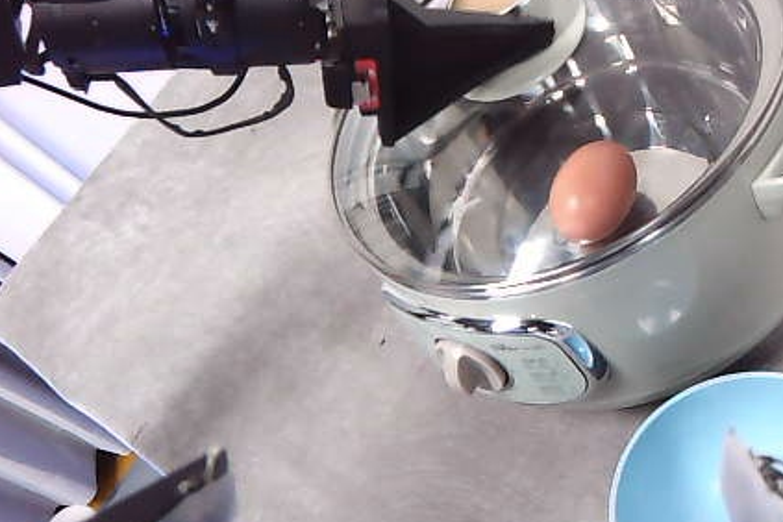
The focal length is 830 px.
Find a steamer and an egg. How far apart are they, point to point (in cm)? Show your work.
Steamer: at (619, 295), depth ≈ 33.9 cm
Egg: at (595, 189), depth ≈ 41.8 cm
Gap in the image plane ≈ 5.4 cm
Depth gap = 41.8 - 33.9 = 7.9 cm
Straight-line distance = √(gap in the image plane² + depth gap²) = √(5.4² + 7.9²) = 9.6 cm
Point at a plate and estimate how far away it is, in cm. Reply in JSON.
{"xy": [683, 508], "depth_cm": 38.1}
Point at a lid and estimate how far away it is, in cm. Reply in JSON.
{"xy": [572, 91], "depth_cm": 46.9}
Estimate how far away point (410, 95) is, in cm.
33.9
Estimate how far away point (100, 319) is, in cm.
71.1
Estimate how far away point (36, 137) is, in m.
1.389
